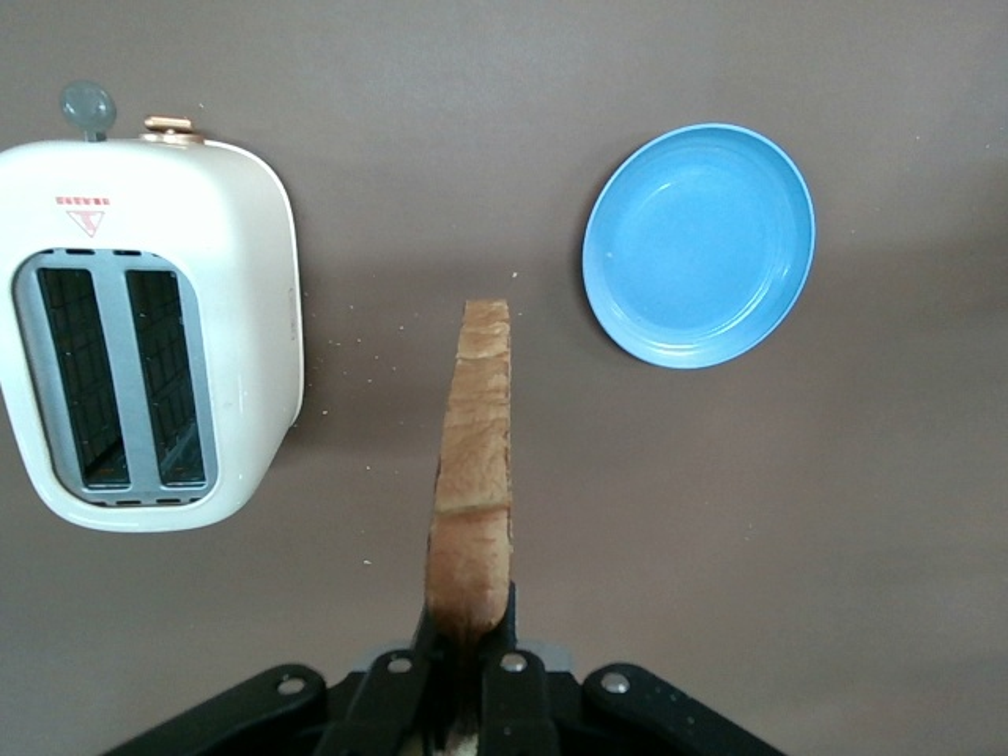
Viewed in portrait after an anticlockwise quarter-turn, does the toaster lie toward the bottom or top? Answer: Bottom.
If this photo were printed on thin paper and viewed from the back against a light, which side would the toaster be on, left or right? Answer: Right.
